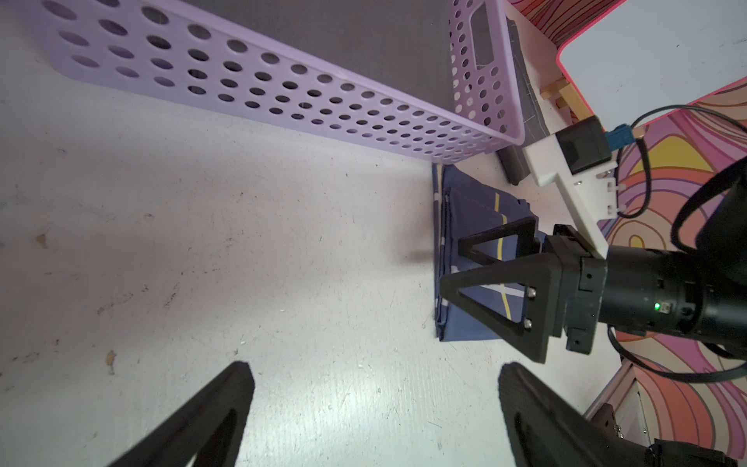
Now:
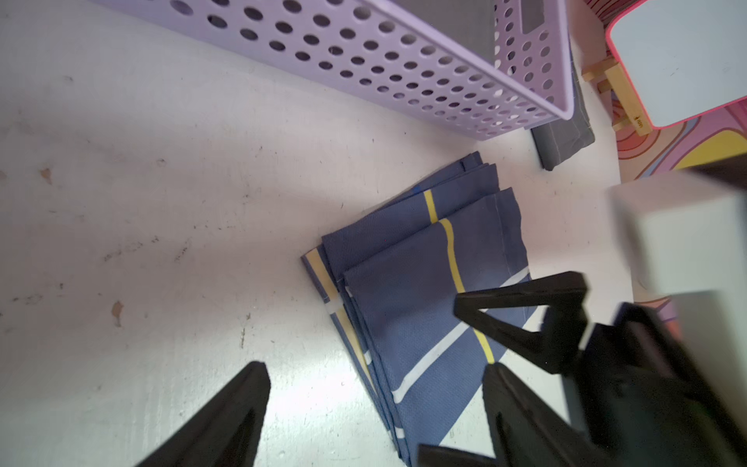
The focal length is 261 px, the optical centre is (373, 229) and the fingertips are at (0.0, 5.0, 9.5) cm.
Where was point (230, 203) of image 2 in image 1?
[214, 248]
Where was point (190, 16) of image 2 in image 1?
[172, 87]
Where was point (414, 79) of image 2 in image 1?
[378, 122]
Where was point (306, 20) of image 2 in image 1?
[277, 86]
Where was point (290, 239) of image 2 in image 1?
[272, 275]
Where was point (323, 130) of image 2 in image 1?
[299, 171]
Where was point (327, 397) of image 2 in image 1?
[315, 421]
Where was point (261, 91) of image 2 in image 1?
[239, 142]
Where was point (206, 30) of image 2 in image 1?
[187, 97]
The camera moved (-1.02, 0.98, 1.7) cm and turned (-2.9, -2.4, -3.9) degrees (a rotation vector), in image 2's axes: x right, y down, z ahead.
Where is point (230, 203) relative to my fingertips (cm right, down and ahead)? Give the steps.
Match in image 1: (214, 248)
Lens distortion: small, but non-square pixels can throw off triangulation
Depth by eye ≈ 15.0 cm
Right of the camera = (x - centre x) * depth / focal length = (230 - 373) * 15.0 / 261 = -8.2 cm
Down from the camera = (y - centre y) * depth / focal length = (203 - 229) * 15.0 / 261 = -1.5 cm
From the fingertips = (right, down, depth) - fingertips = (-8.2, -1.5, 15.0) - (0.0, 5.0, 9.5) = (-8.2, -6.5, 5.5) cm
Between the fingers? no
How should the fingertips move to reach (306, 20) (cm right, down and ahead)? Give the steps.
Match in image 1: (277, 86)
Lens distortion: small
With the camera's turn undone = (277, 86) rotated by (2.9, 2.4, 3.9) degrees = (297, 64)
Disparity in y = 64 - 20 = 44 px
Pixels from centre = 64 - 229 = -165 px
Depth = (focal length * move down - pixels from centre * move ahead) / disparity = (261 * 0.98 - (-165) * 1.7) / 44 = (255.78 - (-280.5)) / 44 = 536.28 / 44 = 12.2 cm
Right of the camera ≈ -3.1 cm
Down from the camera ≈ -9.2 cm
From the fingertips = (right, down, depth) - fingertips = (-3.1, -9.2, 12.2) - (0.0, 5.0, 9.5) = (-3.1, -14.2, 2.7) cm
Between the fingers? no
